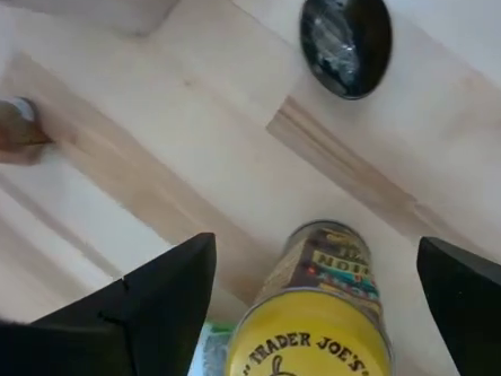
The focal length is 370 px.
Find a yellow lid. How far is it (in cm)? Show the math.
Position in the image: (308, 344)
Opposite edges: (231, 340), (384, 340)
Span in pixels = 384 - 231 = 153 px
Real span: about 4.4 cm
Depth = focal length * real span / span in pixels = 370 * 4.4 / 153 = 10.6 cm
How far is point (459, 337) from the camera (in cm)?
8.4
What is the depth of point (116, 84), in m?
0.21
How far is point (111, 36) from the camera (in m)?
0.21
